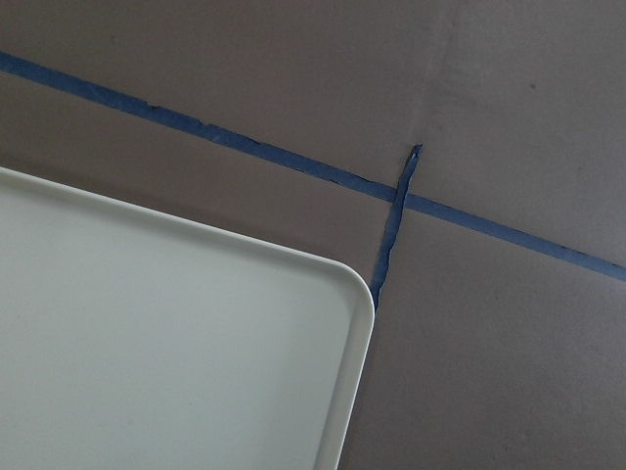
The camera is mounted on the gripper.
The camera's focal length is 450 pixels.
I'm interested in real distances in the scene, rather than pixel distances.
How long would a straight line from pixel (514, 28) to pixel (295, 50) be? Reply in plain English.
Around 6.6 inches.
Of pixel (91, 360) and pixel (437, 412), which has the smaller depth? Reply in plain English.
It looks like pixel (91, 360) is nearer.
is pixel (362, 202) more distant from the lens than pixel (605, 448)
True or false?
false
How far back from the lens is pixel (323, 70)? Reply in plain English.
Roughly 11.6 inches.
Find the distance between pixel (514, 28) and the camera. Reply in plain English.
It's roughly 13.1 inches from the lens.
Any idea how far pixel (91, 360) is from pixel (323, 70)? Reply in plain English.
Looks like 8.8 inches.
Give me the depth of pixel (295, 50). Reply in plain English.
I'd estimate 11.4 inches.
